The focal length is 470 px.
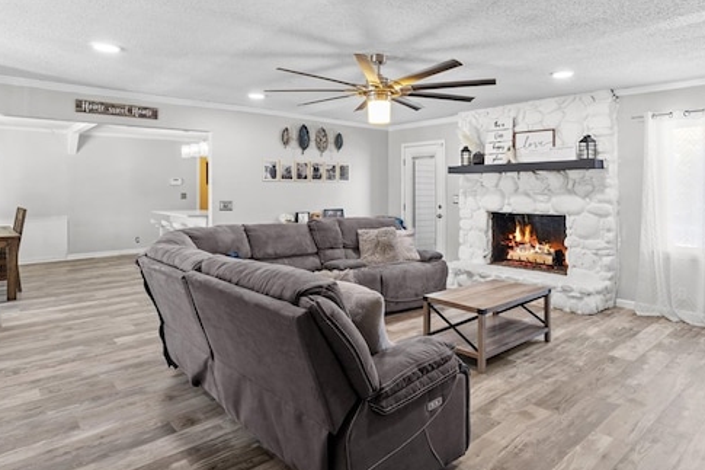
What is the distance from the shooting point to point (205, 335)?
2624 mm

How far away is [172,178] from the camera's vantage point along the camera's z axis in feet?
32.5

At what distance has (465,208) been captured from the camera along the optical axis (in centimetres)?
630

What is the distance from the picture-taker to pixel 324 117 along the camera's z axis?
264 inches

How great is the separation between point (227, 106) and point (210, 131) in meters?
0.39

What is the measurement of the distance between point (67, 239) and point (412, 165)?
20.5 feet

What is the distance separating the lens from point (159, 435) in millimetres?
2641

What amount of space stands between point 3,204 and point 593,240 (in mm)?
8957

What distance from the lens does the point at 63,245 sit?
8.63 metres

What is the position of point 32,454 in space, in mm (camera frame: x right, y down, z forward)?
(-1582, 1084, 2501)

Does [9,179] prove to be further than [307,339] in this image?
Yes

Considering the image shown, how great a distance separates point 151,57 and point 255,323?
9.48 ft

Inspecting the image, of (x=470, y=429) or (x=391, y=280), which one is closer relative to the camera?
(x=470, y=429)

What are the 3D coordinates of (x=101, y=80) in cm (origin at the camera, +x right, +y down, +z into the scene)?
(-245, -151, 468)

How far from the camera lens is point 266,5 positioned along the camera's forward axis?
2697 mm

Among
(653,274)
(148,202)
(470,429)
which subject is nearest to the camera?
(470,429)

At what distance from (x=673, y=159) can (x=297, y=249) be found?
398 cm

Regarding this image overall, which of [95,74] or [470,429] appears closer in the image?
[470,429]

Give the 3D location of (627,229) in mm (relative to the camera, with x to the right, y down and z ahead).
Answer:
(2959, -65, 4943)

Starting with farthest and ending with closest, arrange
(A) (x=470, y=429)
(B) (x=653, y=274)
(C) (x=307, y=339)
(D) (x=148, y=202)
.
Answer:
1. (D) (x=148, y=202)
2. (B) (x=653, y=274)
3. (A) (x=470, y=429)
4. (C) (x=307, y=339)

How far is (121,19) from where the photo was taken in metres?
3.01

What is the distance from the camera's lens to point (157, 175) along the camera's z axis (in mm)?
9702

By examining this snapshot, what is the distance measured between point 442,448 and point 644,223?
12.4 ft
